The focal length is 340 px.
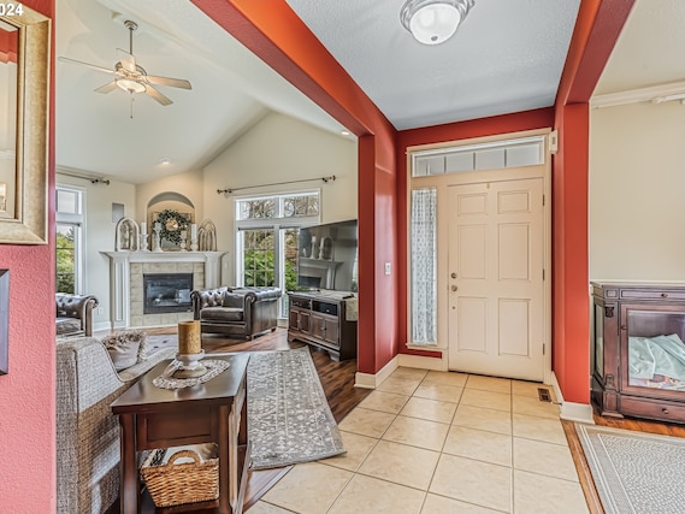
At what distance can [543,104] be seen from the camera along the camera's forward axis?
3171 mm

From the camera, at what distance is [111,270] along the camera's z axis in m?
6.35

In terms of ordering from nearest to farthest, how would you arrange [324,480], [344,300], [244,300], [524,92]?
1. [324,480]
2. [524,92]
3. [344,300]
4. [244,300]

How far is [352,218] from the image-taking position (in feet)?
17.6

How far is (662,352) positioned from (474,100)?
8.38 feet

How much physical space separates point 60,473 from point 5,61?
4.98 feet

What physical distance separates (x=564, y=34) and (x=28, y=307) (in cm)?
304

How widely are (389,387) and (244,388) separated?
1688 mm

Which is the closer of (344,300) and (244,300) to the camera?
(344,300)

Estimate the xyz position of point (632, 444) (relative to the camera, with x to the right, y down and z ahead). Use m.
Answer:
(1.92, 1.24, 2.21)

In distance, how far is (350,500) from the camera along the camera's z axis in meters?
1.77

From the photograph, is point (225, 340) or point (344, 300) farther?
point (225, 340)

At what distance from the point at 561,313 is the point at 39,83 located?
3.34 m

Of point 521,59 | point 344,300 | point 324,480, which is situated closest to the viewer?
point 324,480

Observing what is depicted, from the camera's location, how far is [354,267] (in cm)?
454

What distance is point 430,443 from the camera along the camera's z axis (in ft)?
7.54

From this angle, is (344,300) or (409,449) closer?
(409,449)

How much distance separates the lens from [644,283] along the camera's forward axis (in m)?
2.72

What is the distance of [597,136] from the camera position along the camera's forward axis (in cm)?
309

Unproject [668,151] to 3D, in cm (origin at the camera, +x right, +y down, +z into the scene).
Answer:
(282, -91, 288)

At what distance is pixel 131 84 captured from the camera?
3510 millimetres

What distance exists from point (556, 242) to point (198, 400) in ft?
10.00

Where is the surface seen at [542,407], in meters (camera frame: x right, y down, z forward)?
(1.67, 1.25, 2.81)
